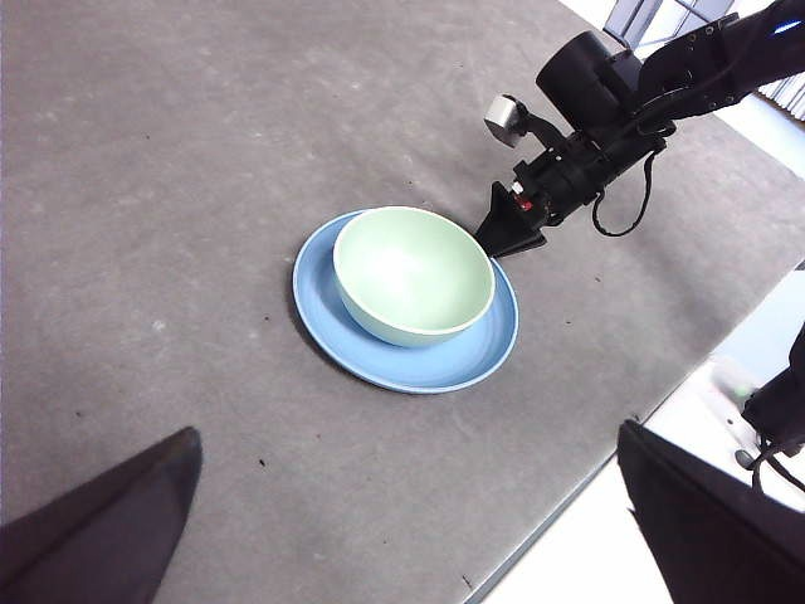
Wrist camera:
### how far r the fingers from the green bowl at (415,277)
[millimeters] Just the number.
399

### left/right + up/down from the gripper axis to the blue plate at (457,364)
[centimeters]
3.6 to the right, then 14.1 down

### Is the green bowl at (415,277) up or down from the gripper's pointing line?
down

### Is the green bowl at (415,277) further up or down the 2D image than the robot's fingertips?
up

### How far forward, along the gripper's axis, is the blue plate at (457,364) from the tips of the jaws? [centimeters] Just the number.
31.8

